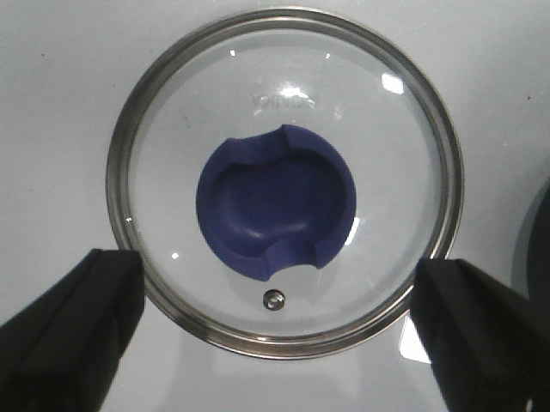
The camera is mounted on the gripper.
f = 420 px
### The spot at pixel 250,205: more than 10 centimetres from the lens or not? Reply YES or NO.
YES

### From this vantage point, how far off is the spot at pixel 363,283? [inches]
8.6 inches

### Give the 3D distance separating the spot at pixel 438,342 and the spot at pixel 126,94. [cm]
19.0 centimetres

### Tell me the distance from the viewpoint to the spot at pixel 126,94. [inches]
8.7 inches

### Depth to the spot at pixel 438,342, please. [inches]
3.5 inches

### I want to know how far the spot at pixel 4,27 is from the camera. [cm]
22.2 centimetres

